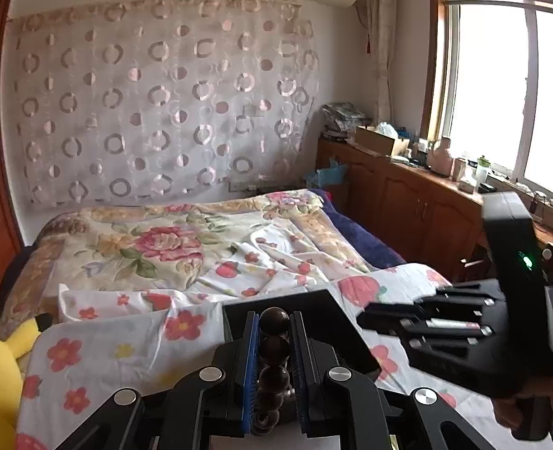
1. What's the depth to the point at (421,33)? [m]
Approximately 1.519 meters.
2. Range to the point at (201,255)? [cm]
Approximately 95.7 centimeters.
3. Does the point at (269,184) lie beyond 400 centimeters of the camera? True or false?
false
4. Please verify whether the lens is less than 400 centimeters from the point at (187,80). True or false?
true
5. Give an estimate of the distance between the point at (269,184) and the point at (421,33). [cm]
About 174.3 centimeters.
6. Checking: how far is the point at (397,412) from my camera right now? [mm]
Around 59 millimeters.
